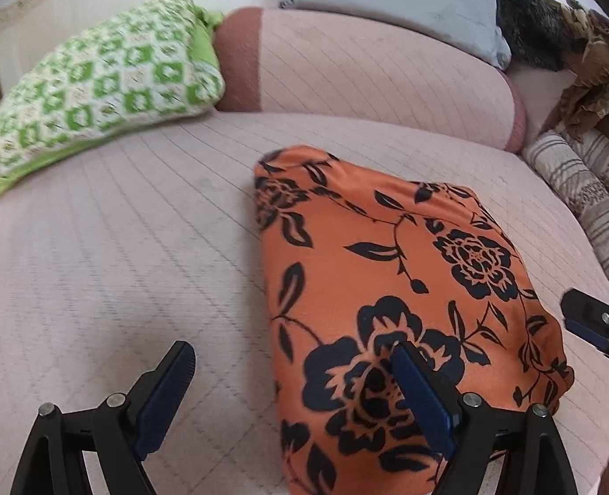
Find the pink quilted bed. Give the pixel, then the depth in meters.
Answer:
(115, 267), 0.194 meters

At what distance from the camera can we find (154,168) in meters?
0.292

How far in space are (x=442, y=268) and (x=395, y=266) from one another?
3.9 centimetres

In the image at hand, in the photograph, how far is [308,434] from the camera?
3.63 inches

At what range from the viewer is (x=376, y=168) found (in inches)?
13.14

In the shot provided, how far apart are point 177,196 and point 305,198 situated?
15.7 cm

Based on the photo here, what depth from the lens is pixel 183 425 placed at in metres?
0.126

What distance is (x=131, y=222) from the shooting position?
0.751ft

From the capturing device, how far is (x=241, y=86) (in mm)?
429

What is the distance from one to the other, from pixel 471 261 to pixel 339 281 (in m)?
0.111

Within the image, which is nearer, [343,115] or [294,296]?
[294,296]

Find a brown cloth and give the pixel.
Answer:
(597, 72)

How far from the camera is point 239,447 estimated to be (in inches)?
4.86

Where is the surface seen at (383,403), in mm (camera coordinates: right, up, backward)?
(36, -67, -100)

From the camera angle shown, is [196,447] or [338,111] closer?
[196,447]

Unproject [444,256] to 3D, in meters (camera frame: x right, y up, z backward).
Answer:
(0.095, -0.005, -0.167)

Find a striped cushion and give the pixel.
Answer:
(592, 196)

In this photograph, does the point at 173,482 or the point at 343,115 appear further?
the point at 343,115

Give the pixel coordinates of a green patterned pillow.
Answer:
(99,90)

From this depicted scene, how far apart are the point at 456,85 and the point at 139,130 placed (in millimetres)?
630

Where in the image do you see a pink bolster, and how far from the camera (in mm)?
(376, 68), 426 mm

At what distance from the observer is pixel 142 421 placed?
0.056 metres
